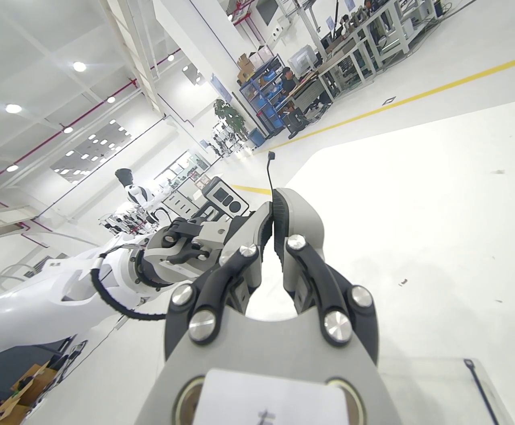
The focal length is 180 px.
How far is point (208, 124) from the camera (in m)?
5.939
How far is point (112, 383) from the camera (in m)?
1.717
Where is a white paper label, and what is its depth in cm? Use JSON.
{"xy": [231, 397], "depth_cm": 4.3}
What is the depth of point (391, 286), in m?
0.237
